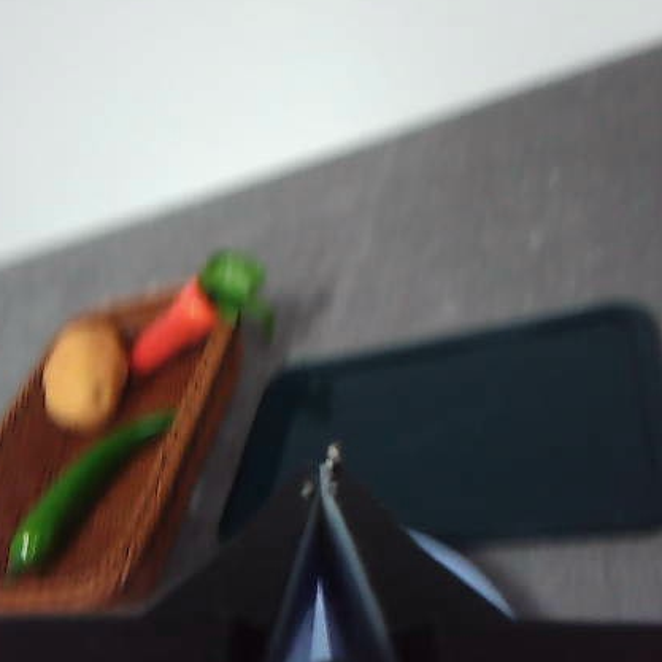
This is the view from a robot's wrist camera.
- To get the tool pointing straight at the long glossy green pepper at column 70, row 499, which way do I go and by how much?
- 0.166 metres left and 0.200 metres down.
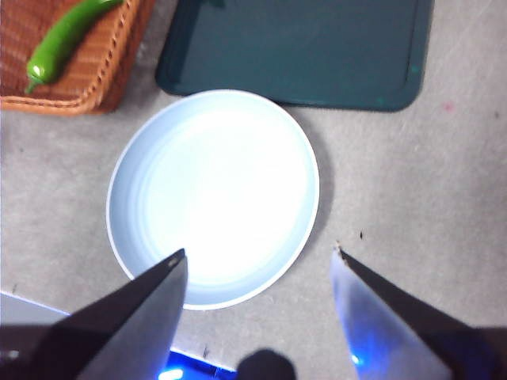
- To get the tool pointing straight at the pepper at column 46, row 63, which way do I go and by how much?
- 0.222 metres left and 0.059 metres up.
